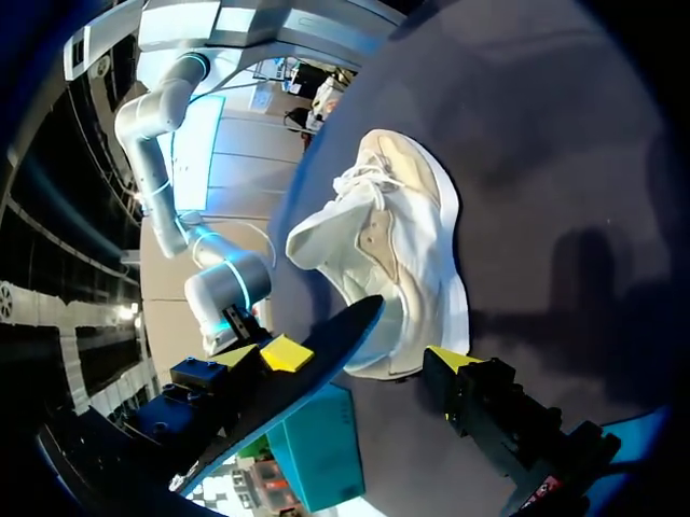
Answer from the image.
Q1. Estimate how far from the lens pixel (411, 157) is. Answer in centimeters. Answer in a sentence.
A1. In this image, the depth of pixel (411, 157) is roughly 20.9 centimeters.

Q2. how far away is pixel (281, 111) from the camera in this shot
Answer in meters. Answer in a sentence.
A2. From the lens, pixel (281, 111) is about 2.469 meters away.

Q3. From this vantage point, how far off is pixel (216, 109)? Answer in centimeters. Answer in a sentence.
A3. Pixel (216, 109) is at a depth of 141.9 centimeters.

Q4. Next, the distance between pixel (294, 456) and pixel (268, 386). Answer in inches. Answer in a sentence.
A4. The actual distance between pixel (294, 456) and pixel (268, 386) is close to 12.4 inches.

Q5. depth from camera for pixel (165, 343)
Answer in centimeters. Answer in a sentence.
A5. The camera sees pixel (165, 343) at a depth of 164.7 centimeters.

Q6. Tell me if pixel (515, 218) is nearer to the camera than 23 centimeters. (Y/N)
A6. Y

